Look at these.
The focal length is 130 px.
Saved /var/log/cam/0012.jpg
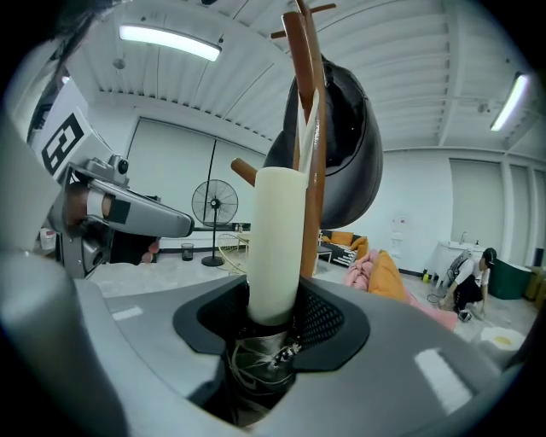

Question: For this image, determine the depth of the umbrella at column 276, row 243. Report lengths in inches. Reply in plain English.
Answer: Around 3.2 inches.

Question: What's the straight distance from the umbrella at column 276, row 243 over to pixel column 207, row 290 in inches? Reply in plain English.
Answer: 2.1 inches

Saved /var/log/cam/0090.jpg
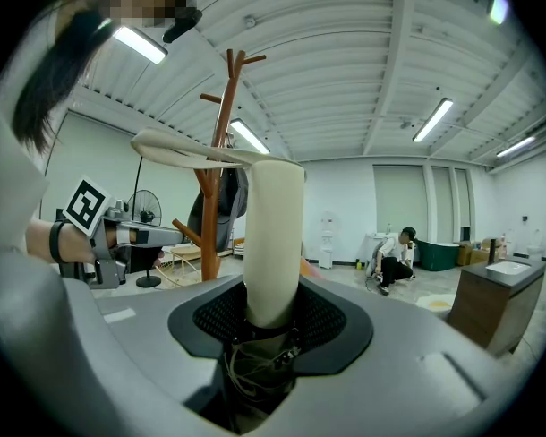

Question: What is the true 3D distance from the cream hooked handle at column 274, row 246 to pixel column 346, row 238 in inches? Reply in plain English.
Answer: roughly 130.5 inches

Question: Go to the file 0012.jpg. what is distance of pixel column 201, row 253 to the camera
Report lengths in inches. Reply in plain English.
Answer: 89.5 inches from the camera.

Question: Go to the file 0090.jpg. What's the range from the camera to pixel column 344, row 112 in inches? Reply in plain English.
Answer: Approximately 66.9 inches.

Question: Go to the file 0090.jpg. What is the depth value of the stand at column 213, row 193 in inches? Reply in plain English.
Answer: About 11.0 inches from the camera.

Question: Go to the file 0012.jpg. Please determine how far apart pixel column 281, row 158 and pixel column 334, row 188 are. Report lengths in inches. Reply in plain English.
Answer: Close to 3.4 inches.

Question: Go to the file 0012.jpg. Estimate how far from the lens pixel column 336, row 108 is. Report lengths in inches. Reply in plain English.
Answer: Approximately 5.4 inches.

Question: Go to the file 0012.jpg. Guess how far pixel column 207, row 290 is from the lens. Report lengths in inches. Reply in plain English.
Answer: That's 2.7 inches.

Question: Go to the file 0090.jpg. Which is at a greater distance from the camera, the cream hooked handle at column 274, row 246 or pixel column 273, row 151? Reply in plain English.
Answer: I'd go with pixel column 273, row 151.

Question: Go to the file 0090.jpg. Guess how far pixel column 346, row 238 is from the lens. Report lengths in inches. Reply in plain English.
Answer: 113.8 inches.

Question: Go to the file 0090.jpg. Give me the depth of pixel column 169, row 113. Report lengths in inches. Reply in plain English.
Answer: Close to 63.7 inches.

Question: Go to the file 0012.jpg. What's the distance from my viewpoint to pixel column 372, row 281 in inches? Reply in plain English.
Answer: I'd estimate 12.3 inches.

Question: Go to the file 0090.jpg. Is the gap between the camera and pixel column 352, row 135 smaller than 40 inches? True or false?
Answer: False.

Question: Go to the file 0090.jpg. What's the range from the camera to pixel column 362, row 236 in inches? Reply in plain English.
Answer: Roughly 108.9 inches from the viewpoint.

